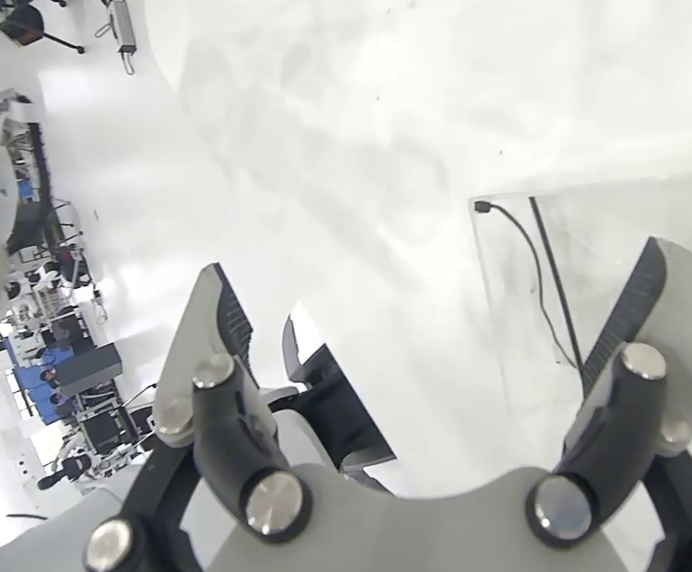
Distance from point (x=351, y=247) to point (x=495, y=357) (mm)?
116 mm
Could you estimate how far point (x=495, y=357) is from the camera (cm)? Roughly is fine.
20 cm
